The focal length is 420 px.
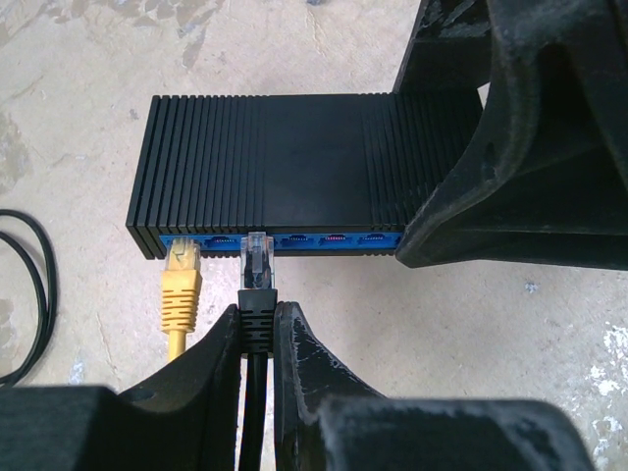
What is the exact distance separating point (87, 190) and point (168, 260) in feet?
0.64

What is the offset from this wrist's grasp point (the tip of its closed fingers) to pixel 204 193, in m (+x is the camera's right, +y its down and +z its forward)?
(-0.024, -0.041, 0.007)

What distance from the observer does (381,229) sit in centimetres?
15.4

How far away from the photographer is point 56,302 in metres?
0.29

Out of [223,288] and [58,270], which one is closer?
[223,288]

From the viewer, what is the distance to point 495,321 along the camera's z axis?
0.24 metres

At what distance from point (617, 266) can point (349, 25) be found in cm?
23.2

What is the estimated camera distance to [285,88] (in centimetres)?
28.8

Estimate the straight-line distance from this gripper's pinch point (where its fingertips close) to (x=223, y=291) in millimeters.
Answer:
130

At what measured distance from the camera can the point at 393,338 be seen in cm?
24.5

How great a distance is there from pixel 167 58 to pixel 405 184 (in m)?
0.24

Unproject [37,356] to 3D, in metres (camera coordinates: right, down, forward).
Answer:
(-0.196, 0.086, 0.284)

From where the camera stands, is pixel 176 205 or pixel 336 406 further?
pixel 176 205

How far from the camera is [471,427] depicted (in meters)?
0.03

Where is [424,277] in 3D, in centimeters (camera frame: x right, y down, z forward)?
(6.3, 2.4, 24.8)

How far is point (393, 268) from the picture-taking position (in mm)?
252

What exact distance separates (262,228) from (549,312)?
17.2 cm

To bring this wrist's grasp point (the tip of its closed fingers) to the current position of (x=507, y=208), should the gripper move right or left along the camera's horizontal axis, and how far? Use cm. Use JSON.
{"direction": "right", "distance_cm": 7.1}

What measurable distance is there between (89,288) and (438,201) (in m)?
0.26

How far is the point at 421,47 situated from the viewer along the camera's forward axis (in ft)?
0.53

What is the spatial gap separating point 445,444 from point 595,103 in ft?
0.19

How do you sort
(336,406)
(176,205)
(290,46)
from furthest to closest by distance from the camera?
(290,46) > (176,205) > (336,406)

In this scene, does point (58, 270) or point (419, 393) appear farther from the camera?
point (58, 270)

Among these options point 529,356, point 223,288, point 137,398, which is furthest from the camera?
point 223,288

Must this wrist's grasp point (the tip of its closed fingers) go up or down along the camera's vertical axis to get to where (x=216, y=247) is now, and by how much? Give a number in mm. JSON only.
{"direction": "up", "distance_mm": 21}

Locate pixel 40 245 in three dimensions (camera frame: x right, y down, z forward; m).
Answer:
(-0.207, 0.008, 0.305)

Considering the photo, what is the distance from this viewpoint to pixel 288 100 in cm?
17.7
